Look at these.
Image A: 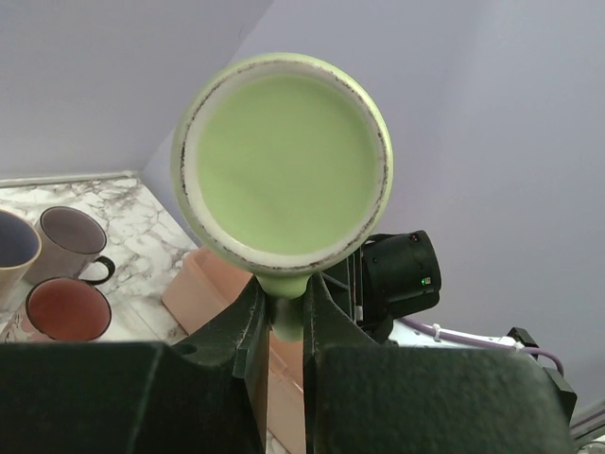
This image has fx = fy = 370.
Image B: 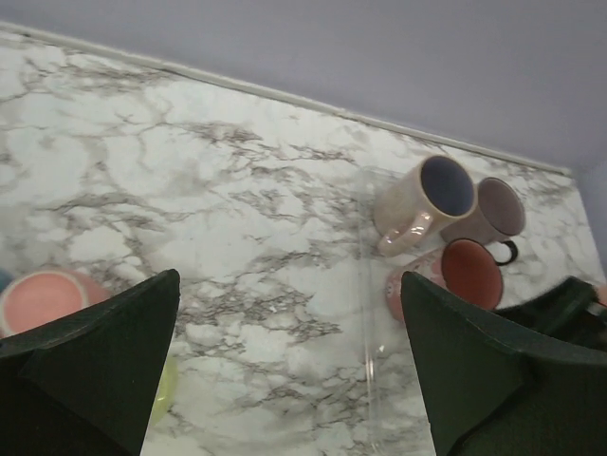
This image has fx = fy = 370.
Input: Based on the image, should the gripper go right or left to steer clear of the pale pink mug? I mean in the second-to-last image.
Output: right
